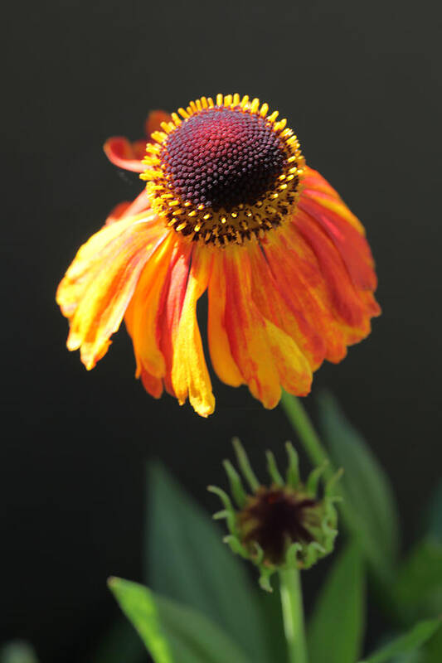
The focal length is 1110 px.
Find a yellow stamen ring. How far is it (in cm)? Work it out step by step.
Pixel: (223, 170)
Edge pixels: (142, 178), (303, 162)
Span in the image = √((303 − 142)² + (178 − 162)²) = 162 px
True span ≈ 2.0 cm
Depth = focal length × true span ÷ span in the image = 1110 × 2.0 ÷ 162 = 13.7 cm
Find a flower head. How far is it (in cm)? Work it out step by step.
Pixel: (226, 254)
Edge pixels: (211, 410), (216, 97)
Span in the image = √((216 − 211)² + (410 − 97)²) = 313 px
True span ≈ 3.9 cm
Depth = focal length × true span ÷ span in the image = 1110 × 3.9 ÷ 313 = 13.8 cm
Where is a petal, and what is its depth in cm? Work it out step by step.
Pixel: (191, 343)
Edge pixels: (193, 408), (195, 249)
Span in the image = √((195 − 193)² + (408 − 249)²) = 159 px
True span ≈ 1.9 cm
Depth = focal length × true span ÷ span in the image = 1110 × 1.9 ÷ 159 = 13.3 cm
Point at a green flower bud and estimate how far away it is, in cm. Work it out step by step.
Pixel: (279, 515)
Edge pixels: (224, 465), (323, 556)
Span in the image = √((323 − 224)² + (556 − 465)²) = 134 px
True span ≈ 1.7 cm
Depth = focal length × true span ÷ span in the image = 1110 × 1.7 ÷ 134 = 14.1 cm
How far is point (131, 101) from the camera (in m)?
0.204
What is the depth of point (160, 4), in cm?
19.9
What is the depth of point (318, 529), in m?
0.141
